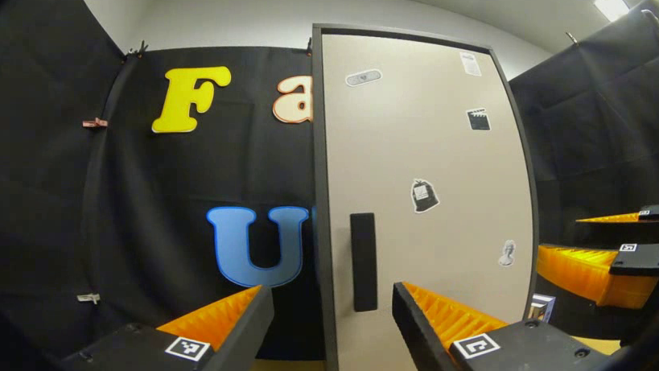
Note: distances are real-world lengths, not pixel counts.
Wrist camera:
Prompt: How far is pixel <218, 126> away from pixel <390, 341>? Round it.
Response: around 80 cm

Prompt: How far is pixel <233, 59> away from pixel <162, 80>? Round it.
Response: around 30 cm

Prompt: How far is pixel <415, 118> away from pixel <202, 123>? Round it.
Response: around 69 cm

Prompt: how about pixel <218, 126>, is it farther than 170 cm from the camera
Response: no

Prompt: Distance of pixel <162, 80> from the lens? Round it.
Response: around 74 cm

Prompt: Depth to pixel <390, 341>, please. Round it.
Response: around 30 cm

